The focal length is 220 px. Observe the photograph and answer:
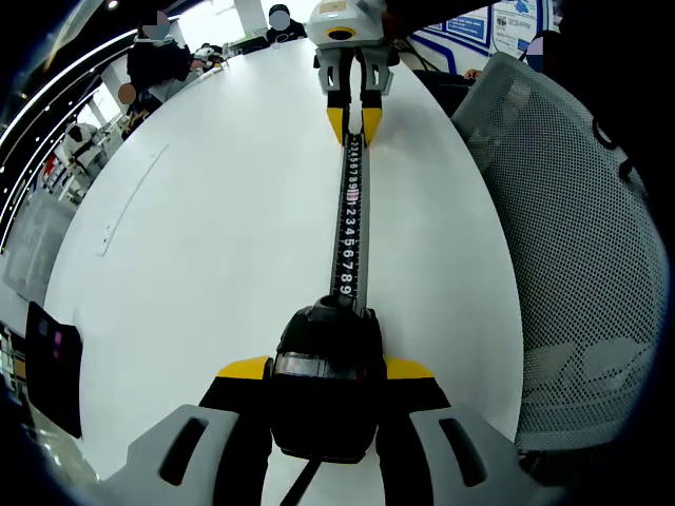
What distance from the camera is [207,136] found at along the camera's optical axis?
0.338 meters

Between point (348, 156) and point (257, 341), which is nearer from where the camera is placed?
point (257, 341)

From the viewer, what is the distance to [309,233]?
201 mm

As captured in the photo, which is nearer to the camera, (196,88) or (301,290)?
(301,290)

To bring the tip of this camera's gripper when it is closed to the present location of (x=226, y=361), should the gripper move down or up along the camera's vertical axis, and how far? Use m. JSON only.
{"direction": "down", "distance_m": 0.028}

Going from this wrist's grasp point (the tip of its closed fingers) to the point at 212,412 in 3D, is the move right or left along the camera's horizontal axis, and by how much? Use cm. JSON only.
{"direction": "left", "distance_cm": 4.5}

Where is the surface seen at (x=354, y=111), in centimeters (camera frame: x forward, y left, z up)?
(29.9, -3.5, 23.1)

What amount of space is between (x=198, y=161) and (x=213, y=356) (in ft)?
0.991

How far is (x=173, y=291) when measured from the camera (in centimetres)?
19.0

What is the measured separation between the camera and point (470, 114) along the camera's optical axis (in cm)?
23.5

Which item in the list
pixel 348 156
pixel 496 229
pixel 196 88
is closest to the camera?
pixel 496 229

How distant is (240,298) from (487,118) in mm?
371

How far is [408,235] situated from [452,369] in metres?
0.119

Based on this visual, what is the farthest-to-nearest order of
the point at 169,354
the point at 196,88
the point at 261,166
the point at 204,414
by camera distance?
the point at 196,88 → the point at 261,166 → the point at 169,354 → the point at 204,414

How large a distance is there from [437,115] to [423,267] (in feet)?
0.912

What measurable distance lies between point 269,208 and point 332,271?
9.9 cm

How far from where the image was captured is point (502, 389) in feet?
0.386

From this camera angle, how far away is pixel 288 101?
1.156 feet

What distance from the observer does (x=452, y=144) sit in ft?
0.796

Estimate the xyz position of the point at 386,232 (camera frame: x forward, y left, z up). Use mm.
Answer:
(193, -47, 22)

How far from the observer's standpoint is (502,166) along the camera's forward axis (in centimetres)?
20.1

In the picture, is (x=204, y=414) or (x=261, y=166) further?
(x=261, y=166)

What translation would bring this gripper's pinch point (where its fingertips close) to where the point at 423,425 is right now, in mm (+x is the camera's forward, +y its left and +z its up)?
(-64, -25, 5)

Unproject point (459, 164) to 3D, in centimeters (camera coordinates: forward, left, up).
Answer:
(22.4, -15.4, 11.2)

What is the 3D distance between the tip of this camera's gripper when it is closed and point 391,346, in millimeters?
53

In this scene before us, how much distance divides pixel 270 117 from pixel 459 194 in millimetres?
325

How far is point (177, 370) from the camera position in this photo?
151 mm
